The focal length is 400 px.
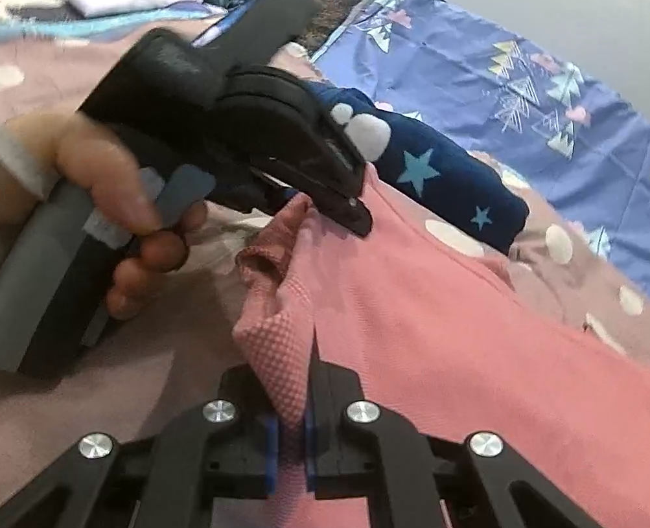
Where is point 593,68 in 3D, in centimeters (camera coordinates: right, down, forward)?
(86.7, -58.3, 92.6)

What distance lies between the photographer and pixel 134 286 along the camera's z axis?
155mm

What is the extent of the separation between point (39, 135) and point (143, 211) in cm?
5.8

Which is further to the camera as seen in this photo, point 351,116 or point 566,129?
point 566,129

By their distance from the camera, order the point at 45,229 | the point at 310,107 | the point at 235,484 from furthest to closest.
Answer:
the point at 310,107, the point at 45,229, the point at 235,484

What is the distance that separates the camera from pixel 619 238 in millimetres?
868

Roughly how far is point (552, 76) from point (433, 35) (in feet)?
1.227

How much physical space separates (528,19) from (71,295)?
1370 millimetres

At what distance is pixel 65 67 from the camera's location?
0.437 metres

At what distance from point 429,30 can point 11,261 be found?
1.209 m

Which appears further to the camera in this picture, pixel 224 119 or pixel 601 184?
pixel 601 184

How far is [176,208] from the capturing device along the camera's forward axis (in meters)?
0.165

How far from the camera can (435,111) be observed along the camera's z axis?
100.5cm

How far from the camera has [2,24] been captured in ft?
1.364

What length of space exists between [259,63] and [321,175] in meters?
0.062

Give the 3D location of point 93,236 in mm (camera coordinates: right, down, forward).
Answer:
(-93, -10, 141)

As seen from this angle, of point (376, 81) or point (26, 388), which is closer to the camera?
point (26, 388)

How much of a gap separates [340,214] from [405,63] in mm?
993

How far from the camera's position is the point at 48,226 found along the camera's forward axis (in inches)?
5.07

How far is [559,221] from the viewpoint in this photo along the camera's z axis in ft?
2.221

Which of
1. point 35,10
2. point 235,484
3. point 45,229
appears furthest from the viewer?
point 35,10

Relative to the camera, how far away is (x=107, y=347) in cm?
16.6

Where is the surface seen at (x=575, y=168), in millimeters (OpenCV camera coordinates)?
(687, -243, 905)
